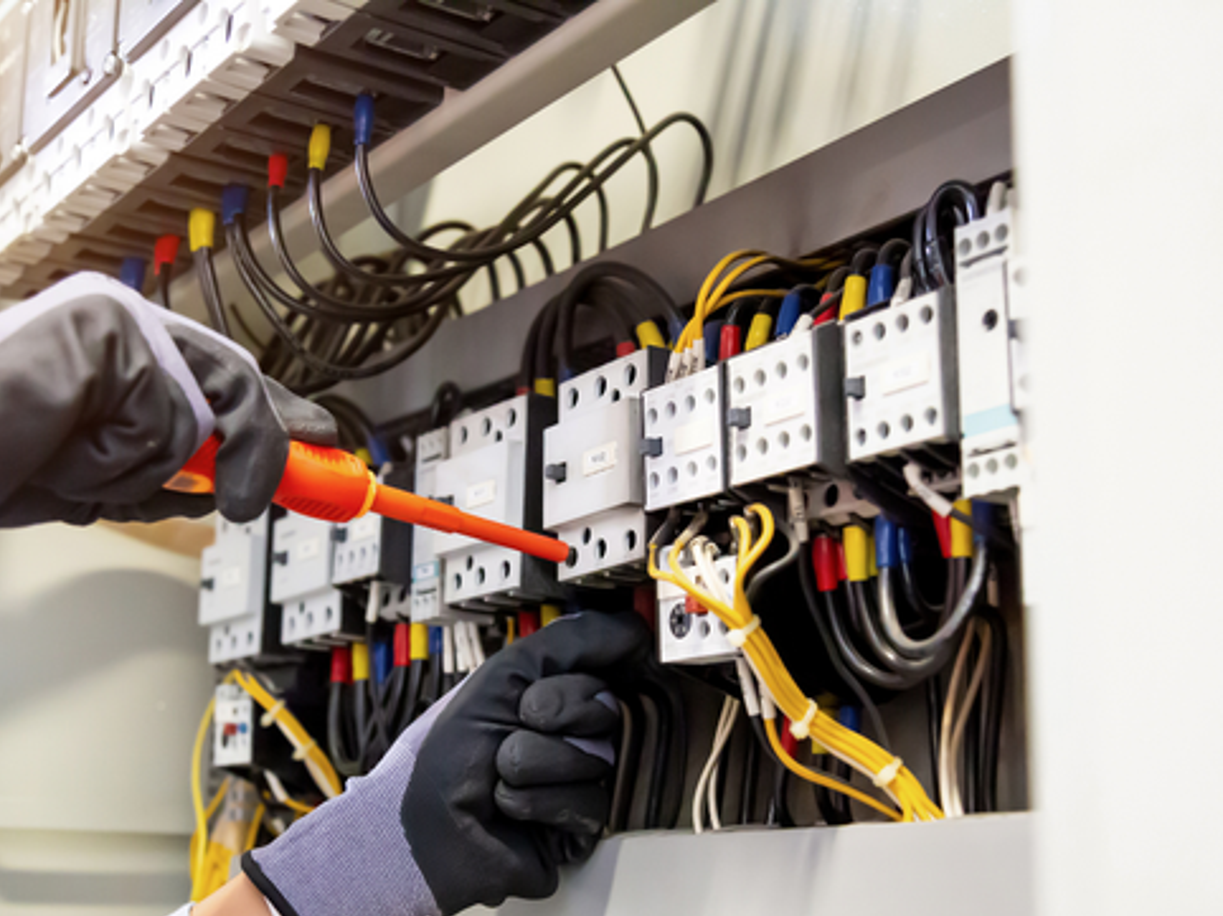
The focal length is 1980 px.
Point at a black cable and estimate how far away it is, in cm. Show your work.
Pixel: (648, 153)
Edges: (615, 64), (650, 229)
Size in pixels = √((650 − 615)² + (229 − 64)²) = 169 px
Physical size ≈ 9.5 cm
Depth = focal length × physical size / size in pixels = 1980 × 9.5 / 169 = 111.3 cm
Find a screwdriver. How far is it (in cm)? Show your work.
Pixel: (361, 493)
Edges: (194, 458), (569, 549)
Size in pixels = √((569 − 194)² + (549 − 458)²) = 386 px
Physical size ≈ 16.3 cm
Depth = focal length × physical size / size in pixels = 1980 × 16.3 / 386 = 83.6 cm
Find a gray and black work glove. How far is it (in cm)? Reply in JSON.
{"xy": [463, 798], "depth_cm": 88.2}
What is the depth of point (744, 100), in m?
1.11
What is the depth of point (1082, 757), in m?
0.53
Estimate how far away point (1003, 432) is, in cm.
75.3
